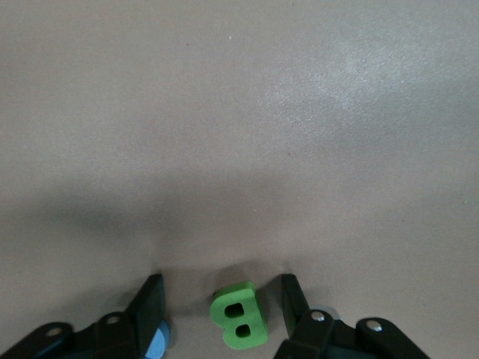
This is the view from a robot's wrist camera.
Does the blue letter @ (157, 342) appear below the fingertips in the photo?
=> yes
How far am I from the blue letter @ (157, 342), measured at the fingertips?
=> 1.7 in
